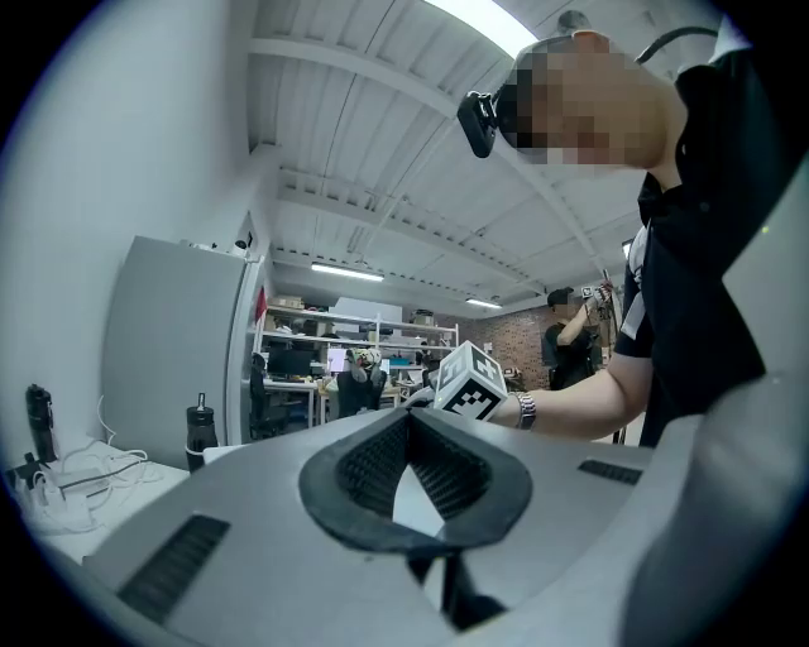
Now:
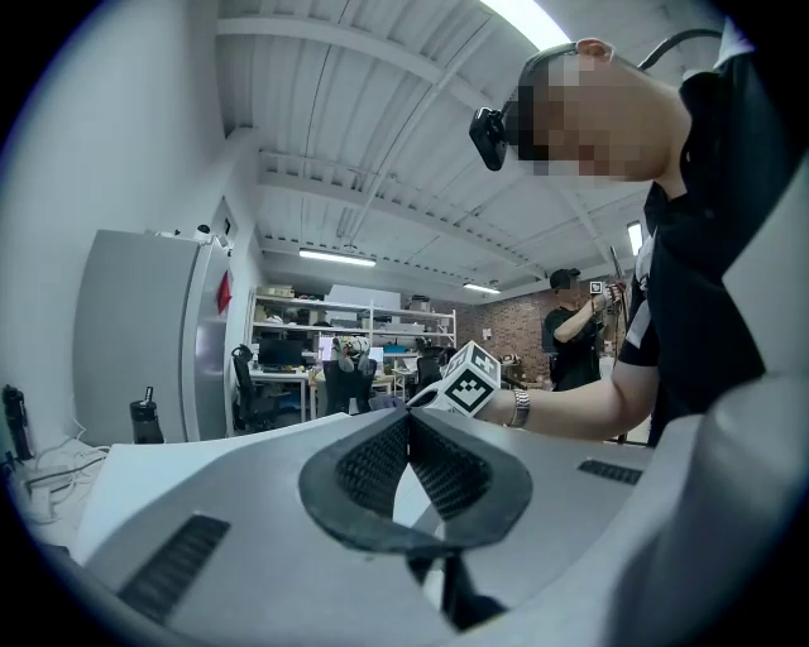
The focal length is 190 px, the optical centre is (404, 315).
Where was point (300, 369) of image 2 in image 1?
[308, 379]
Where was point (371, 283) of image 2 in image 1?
[378, 297]
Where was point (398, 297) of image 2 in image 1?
[400, 311]
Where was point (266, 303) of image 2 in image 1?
[276, 314]
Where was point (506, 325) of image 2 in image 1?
[507, 339]
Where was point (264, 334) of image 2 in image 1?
[272, 343]
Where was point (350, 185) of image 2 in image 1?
[364, 205]
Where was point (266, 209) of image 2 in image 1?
[281, 223]
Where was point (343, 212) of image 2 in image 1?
[355, 230]
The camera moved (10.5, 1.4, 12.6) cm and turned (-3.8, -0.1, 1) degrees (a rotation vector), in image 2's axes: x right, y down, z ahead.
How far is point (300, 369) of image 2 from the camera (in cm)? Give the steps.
Match in image 1: (308, 379)
Lens distortion: too large to triangulate
Estimated depth ≈ 250.8 cm
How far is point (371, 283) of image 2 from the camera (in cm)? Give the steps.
Match in image 1: (378, 297)
Lens distortion: small
Without the rotation = (378, 297) rotated by (3.8, 0.1, -1) degrees = (378, 285)
Shift in x = 378 - 371 = 7 px, too small to triangulate
Estimated depth ≈ 387.9 cm
